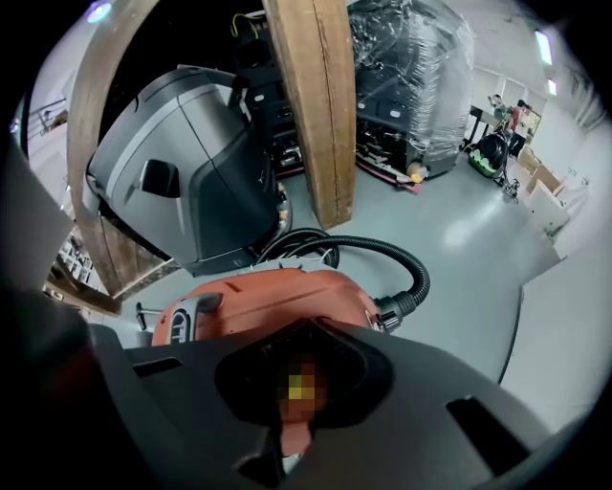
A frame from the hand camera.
[INFO] farther from viewpoint the surface at (360, 219) vs the surface at (369, 271): the surface at (360, 219)
[INFO] the surface at (266, 114) camera range: 64.3 cm
[INFO] camera-to-surface at (320, 138) distance: 35.6 cm
[INFO] the surface at (380, 122) depth beyond the surface at (248, 192): 22.7 cm
[INFO] the surface at (429, 198) depth (from camera): 72.6 cm
[INFO] point-to-point distance the surface at (248, 192)–the surface at (320, 138): 26.3 cm
[INFO] est. distance the surface at (429, 198) to the surface at (266, 114): 110.4 cm
